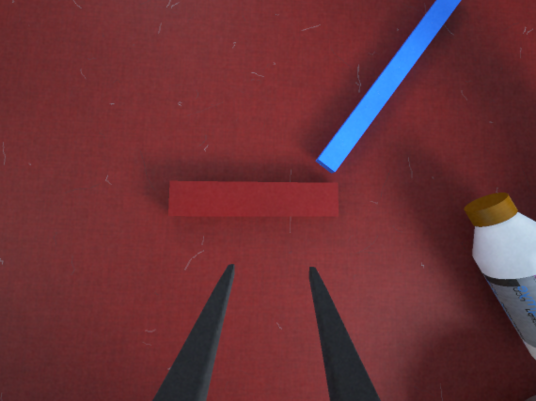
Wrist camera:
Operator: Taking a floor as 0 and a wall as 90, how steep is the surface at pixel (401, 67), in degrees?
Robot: 0 degrees
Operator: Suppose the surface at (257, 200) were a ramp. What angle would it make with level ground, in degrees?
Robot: 0 degrees
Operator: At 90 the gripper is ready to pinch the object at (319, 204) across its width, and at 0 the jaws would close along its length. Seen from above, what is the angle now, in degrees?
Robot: 1 degree
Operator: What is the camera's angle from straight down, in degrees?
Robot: 5 degrees
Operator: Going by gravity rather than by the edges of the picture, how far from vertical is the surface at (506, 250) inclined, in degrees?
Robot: 36 degrees
